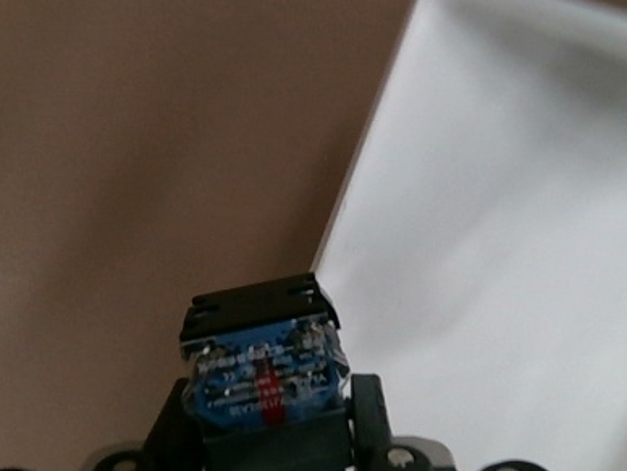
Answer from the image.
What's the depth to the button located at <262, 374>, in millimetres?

139 mm.

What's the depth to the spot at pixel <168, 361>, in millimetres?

472 mm.

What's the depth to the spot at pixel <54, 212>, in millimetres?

429 mm.

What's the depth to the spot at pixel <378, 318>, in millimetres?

235 mm.

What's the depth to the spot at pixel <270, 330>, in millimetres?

146 mm.

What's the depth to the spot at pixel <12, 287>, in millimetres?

445 mm.

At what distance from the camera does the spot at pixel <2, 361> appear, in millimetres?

463 mm.

